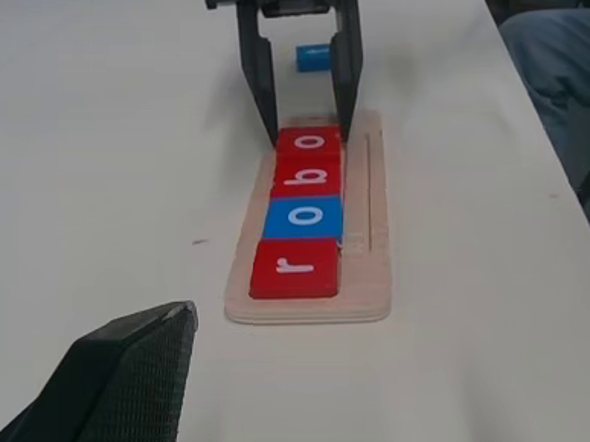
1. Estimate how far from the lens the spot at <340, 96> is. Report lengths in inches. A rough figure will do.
12 in
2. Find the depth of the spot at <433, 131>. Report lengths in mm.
333 mm
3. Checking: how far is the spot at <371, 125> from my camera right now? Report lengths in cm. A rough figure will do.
34 cm
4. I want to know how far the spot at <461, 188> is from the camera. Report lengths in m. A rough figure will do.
0.28 m
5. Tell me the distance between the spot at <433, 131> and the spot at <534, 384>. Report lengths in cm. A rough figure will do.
18 cm
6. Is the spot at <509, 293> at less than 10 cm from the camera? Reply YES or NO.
NO
